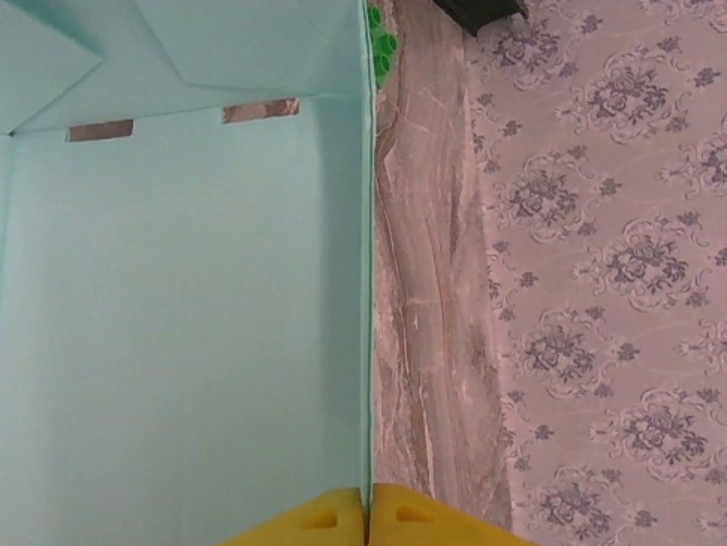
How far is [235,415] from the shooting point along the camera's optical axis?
0.143 m

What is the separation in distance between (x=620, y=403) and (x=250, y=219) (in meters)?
0.343

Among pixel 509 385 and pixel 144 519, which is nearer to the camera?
pixel 144 519

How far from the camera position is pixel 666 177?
0.389 metres

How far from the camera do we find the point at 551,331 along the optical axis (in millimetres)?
432

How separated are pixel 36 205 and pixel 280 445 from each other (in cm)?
9.1

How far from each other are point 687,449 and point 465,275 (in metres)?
0.185

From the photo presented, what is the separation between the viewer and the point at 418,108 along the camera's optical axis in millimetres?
359

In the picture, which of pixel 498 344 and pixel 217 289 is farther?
pixel 498 344

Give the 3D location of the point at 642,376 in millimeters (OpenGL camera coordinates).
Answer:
(190, -71, -396)

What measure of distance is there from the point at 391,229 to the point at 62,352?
7.80 inches

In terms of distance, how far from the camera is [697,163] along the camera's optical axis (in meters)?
0.379

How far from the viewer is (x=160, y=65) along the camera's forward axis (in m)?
0.139

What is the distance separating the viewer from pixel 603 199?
0.412 metres

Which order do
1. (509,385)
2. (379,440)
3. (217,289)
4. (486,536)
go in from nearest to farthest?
1. (486,536)
2. (217,289)
3. (379,440)
4. (509,385)

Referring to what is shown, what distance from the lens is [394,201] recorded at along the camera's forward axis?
323 mm

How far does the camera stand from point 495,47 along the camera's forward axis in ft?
1.504

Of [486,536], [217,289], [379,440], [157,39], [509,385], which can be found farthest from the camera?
[509,385]

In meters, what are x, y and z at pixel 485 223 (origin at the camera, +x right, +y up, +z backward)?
(0.095, 0.038, -0.461)

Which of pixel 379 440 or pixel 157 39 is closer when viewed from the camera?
pixel 157 39

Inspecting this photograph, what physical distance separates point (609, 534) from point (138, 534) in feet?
1.224

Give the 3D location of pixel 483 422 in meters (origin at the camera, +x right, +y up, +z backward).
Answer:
(0.080, -0.100, -0.385)

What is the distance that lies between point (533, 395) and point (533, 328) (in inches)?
2.00
